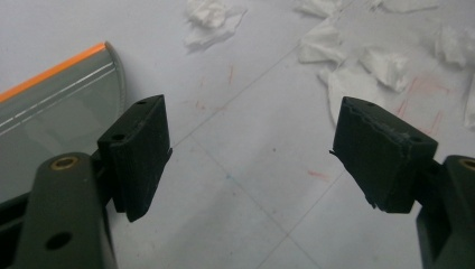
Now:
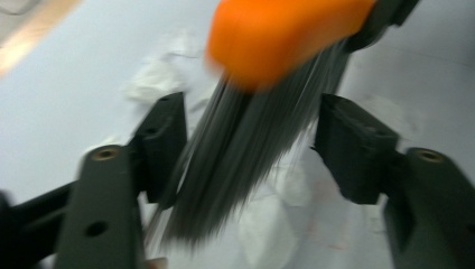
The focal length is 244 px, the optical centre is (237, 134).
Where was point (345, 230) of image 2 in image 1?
[439, 119]
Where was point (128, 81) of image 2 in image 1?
out of view
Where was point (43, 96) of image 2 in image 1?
out of view
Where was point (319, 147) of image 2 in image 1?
on the gripper
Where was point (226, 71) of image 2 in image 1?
moved
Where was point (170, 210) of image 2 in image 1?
on the gripper
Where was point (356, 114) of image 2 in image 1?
on the gripper
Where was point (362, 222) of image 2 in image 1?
[459, 117]
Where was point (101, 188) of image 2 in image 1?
on the gripper
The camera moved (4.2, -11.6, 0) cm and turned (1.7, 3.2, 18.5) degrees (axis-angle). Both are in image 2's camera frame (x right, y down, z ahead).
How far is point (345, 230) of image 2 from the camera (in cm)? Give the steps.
In image 1: (439, 119)
Lens distortion: small
Without the rotation = (439, 119) rotated by (-1.7, -3.2, -18.5) degrees = (403, 68)
Parallax in y = 68 − 230 = -162 px
Pixels from centre = 68 − 134 = -66 px
Depth = (focal length × move down − pixels from centre × move ahead) / parallax = (244 × (-11.6) − (-66) × 0) / (-162) = (-2830.4 − 0) / (-162) = -2830.4 / (-162) = 17.5 cm
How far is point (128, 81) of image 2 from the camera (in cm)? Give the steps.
In image 1: out of view, so can't triangulate
Depth ≈ 27.0 cm
